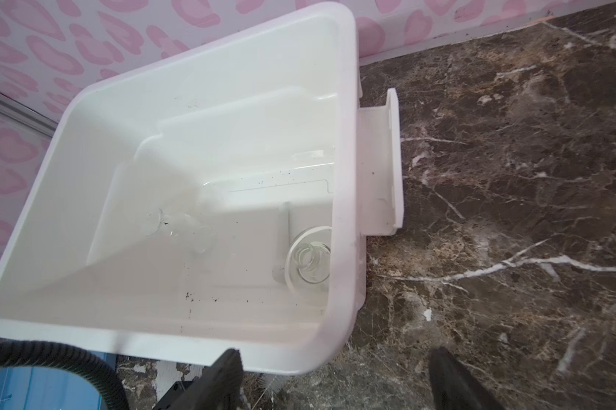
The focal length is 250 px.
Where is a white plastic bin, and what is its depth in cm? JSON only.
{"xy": [165, 335], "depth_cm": 14.3}
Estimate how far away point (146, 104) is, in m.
0.265
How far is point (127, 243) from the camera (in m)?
0.305
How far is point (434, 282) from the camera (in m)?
0.266
